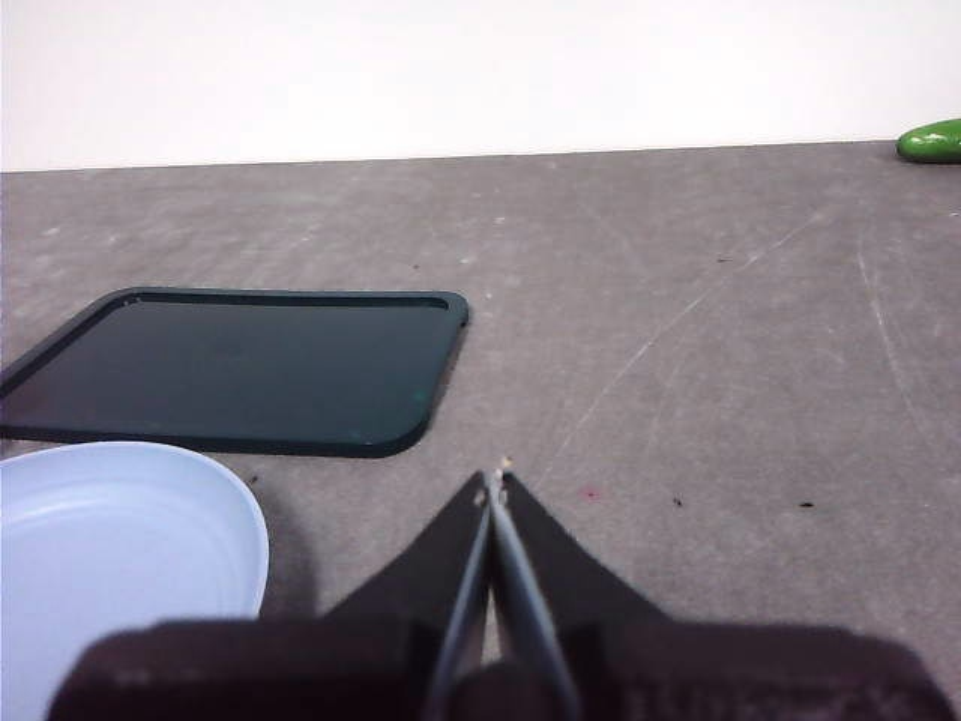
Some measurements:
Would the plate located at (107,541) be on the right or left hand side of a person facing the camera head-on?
right
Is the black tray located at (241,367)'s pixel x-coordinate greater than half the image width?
no
